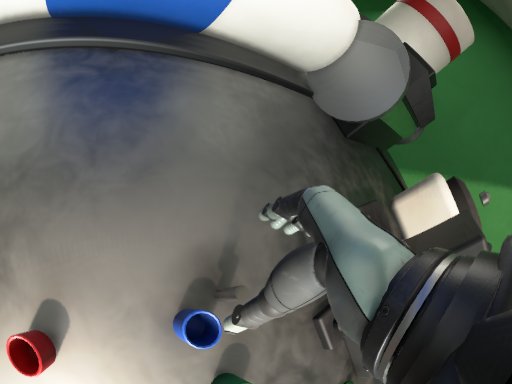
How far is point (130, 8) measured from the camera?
28.4cm

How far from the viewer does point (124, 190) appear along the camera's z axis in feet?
0.727

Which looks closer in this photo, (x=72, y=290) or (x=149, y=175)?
(x=72, y=290)

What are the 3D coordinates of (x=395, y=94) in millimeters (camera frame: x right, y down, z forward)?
(437, -305, 499)

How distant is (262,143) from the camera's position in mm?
421

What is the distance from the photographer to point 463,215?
0.289 meters

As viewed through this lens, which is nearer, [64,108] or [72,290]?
[72,290]

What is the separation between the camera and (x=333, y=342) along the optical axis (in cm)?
25.6

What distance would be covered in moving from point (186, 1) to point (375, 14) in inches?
111.28

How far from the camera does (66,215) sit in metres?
0.164

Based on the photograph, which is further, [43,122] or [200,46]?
[200,46]

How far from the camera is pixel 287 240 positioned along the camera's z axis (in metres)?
0.333

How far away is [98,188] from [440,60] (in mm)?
1599

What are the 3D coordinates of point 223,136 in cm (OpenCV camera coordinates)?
(-5.9, -10.1, 36.6)

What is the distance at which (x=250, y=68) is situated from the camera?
53.1 cm

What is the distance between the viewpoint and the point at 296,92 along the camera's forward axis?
70.1 centimetres

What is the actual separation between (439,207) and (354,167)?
0.363 m

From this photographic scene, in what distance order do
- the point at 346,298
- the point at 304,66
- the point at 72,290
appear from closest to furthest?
the point at 346,298, the point at 72,290, the point at 304,66

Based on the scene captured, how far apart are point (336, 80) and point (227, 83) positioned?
43.5cm

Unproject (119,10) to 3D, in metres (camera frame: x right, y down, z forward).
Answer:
(-0.322, -0.429, 0.278)

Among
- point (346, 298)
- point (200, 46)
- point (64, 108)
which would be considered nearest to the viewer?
point (346, 298)

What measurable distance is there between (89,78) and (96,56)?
87 mm

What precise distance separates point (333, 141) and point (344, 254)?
2.152ft
